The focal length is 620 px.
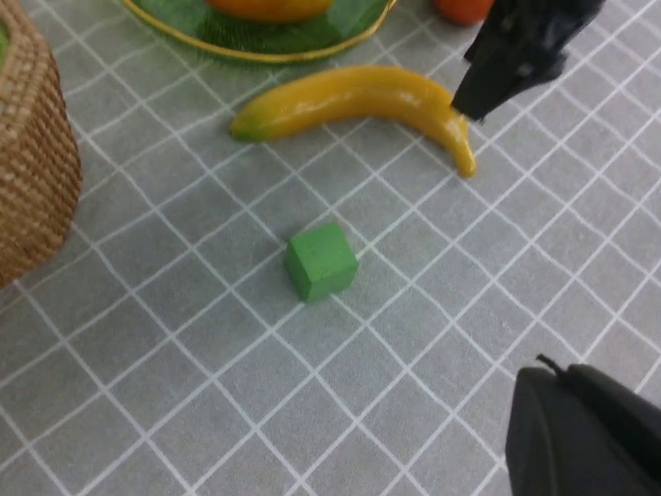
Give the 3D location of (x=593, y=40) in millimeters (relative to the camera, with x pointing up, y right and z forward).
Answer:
(199, 252, 610)

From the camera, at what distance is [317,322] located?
1.343 feet

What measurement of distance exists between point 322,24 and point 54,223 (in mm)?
264

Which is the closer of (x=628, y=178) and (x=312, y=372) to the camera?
(x=312, y=372)

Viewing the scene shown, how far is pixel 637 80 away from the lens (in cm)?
59.6

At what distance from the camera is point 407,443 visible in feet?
1.24

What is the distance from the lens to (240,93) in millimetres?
498

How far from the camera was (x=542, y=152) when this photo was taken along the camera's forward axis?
0.53 metres

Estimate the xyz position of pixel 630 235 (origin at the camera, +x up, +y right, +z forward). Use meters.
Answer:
(0.010, 0.236, 0.499)

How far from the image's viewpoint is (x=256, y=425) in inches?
14.43

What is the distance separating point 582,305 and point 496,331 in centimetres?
7.5

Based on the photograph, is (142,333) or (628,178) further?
(628,178)

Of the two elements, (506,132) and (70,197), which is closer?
(70,197)

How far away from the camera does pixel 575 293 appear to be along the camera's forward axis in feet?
1.52

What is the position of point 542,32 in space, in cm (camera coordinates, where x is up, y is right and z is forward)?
(11.8, 11.5, 34.5)

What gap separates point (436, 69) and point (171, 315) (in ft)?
1.02

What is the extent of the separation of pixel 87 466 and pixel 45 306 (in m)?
0.10

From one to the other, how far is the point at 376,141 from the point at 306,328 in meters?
0.18

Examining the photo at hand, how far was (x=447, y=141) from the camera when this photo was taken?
0.48 metres

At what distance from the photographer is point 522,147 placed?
1.728 feet

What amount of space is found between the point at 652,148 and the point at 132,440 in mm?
483
